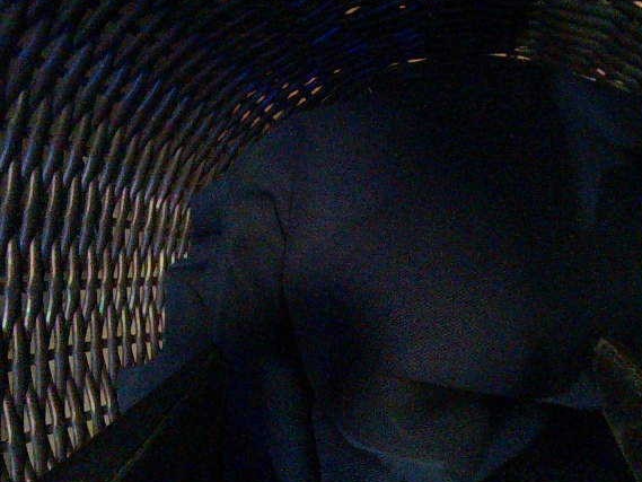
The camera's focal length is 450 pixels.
The left/right displacement of the woven basket at (80,256) relative to the tool tip is 13.5cm left.
The fingertips would come level with the woven basket at (80,256) after a forward move of 9.6cm.
The clothes at (429,278) are positioned to the gripper's right.
